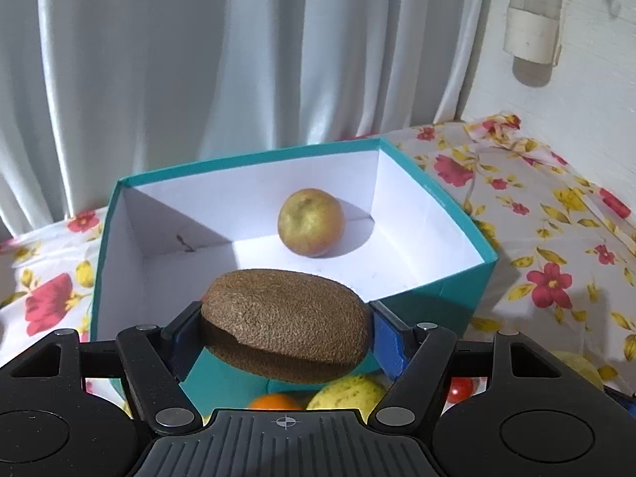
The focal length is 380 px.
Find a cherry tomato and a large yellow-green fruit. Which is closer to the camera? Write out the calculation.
Cherry tomato: pixel (462, 387), depth ≈ 23.1 cm
Large yellow-green fruit: pixel (309, 218), depth ≈ 37.1 cm
Compare the depths: 23.1 < 37.1
Answer: cherry tomato
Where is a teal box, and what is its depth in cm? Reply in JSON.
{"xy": [193, 223], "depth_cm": 40.0}
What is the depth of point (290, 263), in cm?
40.0
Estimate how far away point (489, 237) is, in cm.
42.0
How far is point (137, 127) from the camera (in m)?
0.43
